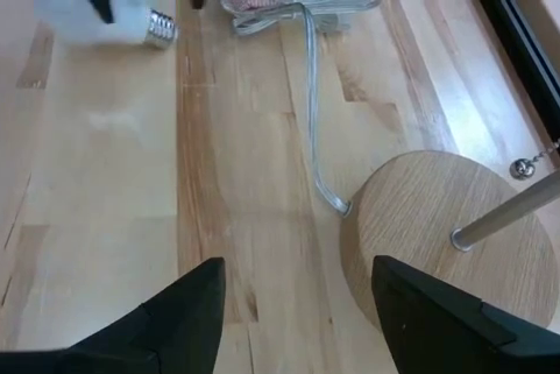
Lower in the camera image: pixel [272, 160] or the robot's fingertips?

The robot's fingertips

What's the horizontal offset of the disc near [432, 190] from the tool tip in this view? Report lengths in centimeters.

Right by 9.5 centimeters

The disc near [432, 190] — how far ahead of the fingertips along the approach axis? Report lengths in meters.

0.145 meters

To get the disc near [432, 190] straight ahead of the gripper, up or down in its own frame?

Down

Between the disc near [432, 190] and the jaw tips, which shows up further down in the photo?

The jaw tips

